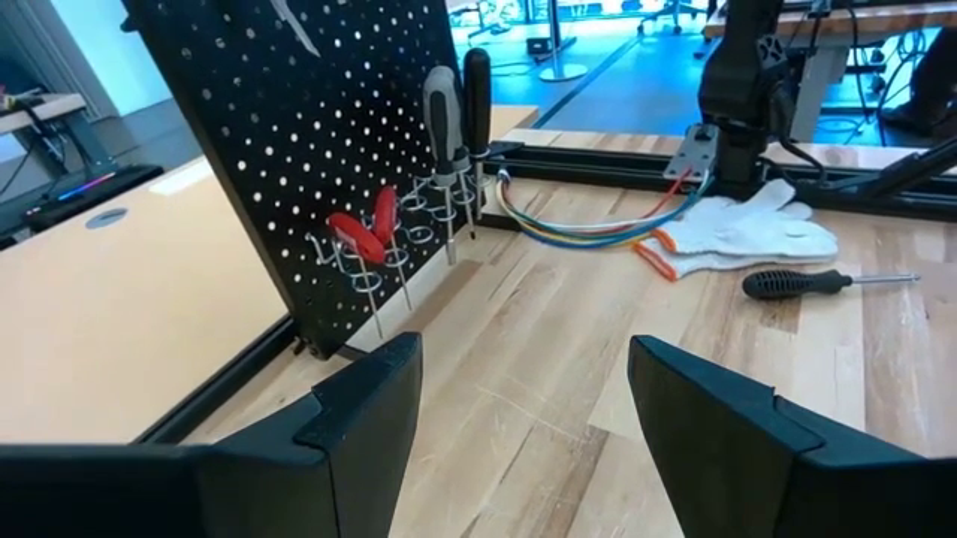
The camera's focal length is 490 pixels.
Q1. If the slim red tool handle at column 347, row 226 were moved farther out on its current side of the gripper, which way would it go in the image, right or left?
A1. left

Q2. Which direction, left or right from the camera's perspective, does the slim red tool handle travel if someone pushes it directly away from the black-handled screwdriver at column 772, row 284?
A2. left

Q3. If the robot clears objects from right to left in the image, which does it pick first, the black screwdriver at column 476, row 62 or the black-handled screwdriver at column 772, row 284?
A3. the black-handled screwdriver

